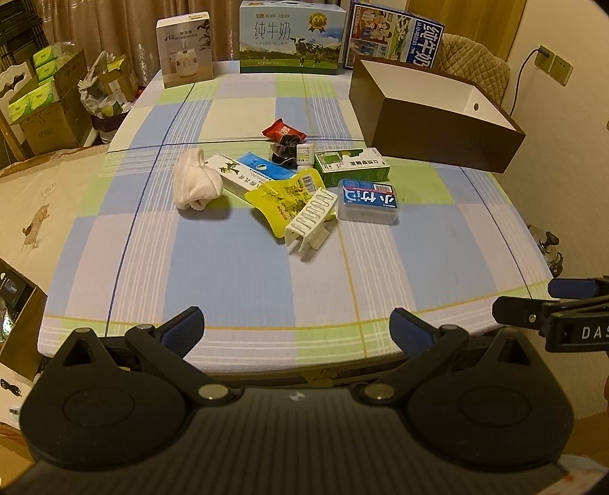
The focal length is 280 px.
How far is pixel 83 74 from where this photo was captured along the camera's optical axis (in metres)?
0.81

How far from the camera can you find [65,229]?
0.65m

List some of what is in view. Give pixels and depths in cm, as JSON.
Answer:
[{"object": "green box", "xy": [351, 164], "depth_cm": 41.9}, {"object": "brown open box", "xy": [430, 129], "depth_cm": 43.5}, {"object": "white appliance box", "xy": [184, 50], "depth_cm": 53.9}, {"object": "yellow snack packet", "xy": [287, 198], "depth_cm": 36.0}, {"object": "white rolled cloth", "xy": [196, 178], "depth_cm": 33.8}, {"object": "blue label", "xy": [368, 201], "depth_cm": 37.2}]

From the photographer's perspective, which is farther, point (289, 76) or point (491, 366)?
point (289, 76)

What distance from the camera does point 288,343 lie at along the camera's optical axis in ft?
0.93

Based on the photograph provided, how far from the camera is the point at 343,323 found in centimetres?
30.2

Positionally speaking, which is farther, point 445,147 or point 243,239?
point 445,147

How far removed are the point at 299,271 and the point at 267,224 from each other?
8.1 centimetres

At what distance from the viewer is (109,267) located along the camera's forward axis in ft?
1.03

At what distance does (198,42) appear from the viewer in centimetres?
53.5

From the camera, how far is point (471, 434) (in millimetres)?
40

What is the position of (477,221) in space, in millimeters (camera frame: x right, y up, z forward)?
(304, 38, 415)

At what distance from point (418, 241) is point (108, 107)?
3.992 feet

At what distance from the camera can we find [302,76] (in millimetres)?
679

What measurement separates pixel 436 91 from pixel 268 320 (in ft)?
2.22

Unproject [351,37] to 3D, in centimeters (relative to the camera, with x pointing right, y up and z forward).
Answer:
(15.2, 59.3, 65.3)

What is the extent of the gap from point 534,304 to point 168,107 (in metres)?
0.70

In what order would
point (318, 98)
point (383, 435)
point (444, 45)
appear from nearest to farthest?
point (383, 435)
point (318, 98)
point (444, 45)
